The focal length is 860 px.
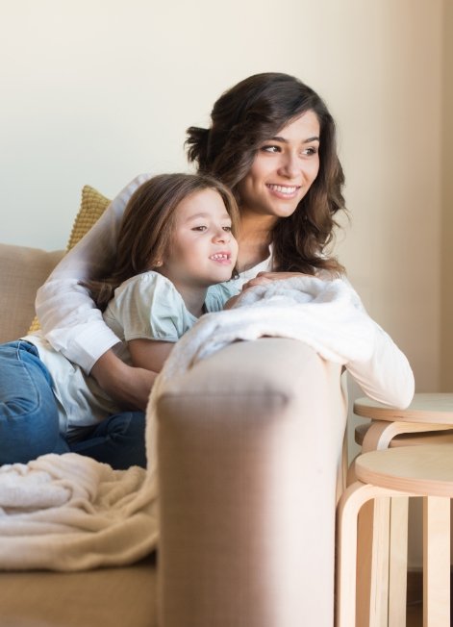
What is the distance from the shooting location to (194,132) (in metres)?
2.07

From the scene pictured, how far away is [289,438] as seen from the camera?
75cm

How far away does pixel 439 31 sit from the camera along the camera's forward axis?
7.54ft

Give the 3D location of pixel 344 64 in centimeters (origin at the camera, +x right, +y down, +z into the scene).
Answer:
(32, -68, 234)

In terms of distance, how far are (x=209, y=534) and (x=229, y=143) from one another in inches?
51.4

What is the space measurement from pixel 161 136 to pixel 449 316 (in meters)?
0.95

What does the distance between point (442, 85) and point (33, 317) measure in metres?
1.24

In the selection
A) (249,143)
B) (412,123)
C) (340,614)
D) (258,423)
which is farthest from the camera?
(412,123)

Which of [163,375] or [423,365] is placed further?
[423,365]

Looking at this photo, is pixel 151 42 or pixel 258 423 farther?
pixel 151 42

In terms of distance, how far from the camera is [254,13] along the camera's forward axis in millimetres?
2379

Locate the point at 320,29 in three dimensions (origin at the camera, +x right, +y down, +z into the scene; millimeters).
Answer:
(257, -775, 2344)

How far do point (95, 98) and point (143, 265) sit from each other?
3.12 ft

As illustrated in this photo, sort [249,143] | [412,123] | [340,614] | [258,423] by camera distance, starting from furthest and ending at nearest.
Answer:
[412,123] → [249,143] → [340,614] → [258,423]

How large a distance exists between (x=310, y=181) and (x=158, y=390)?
110 centimetres

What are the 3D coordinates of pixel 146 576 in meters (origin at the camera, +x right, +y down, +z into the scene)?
(-0.09, 0.28, 0.92)

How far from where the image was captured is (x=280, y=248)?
2035 millimetres

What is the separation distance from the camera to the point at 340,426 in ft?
4.70

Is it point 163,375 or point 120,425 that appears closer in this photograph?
point 163,375

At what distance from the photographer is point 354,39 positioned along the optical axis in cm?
233

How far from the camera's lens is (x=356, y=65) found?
233 cm

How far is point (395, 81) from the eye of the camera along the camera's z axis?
232cm

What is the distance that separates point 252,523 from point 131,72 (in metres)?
1.93
